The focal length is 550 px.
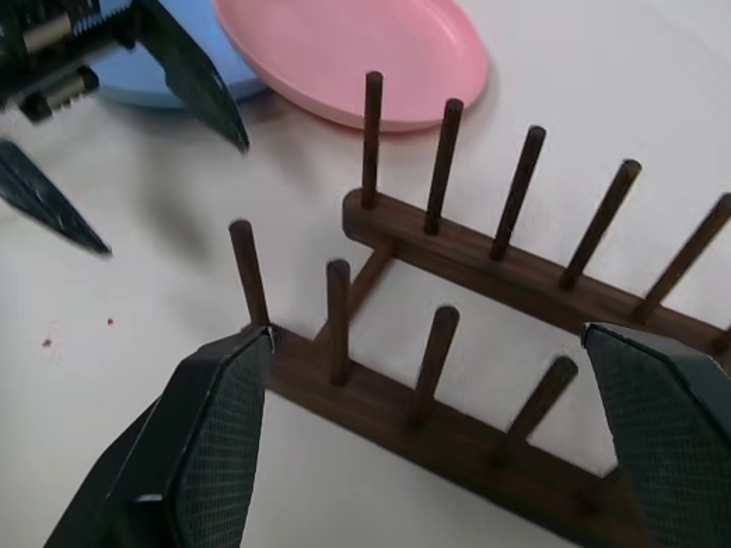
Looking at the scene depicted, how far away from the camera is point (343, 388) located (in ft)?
0.76

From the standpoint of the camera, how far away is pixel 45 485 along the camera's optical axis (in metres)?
0.21

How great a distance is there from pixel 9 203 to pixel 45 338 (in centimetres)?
7.1

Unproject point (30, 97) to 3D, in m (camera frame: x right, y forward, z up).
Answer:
(-0.135, 0.225, 0.071)

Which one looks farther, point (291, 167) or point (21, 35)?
point (291, 167)

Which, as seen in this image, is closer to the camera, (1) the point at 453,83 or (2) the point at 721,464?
(2) the point at 721,464

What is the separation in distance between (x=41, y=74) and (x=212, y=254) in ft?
0.34

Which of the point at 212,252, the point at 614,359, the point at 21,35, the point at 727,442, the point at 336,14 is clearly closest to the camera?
the point at 727,442

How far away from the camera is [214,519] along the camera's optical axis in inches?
2.78

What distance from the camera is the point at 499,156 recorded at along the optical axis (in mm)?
342

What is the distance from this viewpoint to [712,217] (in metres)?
0.22

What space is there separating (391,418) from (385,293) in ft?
0.24

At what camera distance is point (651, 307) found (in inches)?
9.99

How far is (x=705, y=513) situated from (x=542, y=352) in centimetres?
20.0

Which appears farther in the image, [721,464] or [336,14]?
[336,14]

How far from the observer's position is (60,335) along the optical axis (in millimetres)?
252

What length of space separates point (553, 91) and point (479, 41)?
62mm

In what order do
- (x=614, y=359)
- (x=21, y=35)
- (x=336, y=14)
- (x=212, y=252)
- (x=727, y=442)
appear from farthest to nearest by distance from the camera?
(x=336, y=14) > (x=212, y=252) > (x=21, y=35) > (x=614, y=359) > (x=727, y=442)

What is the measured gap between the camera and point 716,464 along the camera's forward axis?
0.217 feet

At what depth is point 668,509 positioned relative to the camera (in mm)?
76

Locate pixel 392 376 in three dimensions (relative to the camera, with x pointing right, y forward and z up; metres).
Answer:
(0.012, 0.250, -0.046)

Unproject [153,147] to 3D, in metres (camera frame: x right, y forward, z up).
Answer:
(-0.121, 0.320, 0.072)

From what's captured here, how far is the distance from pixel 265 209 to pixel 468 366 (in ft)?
0.45
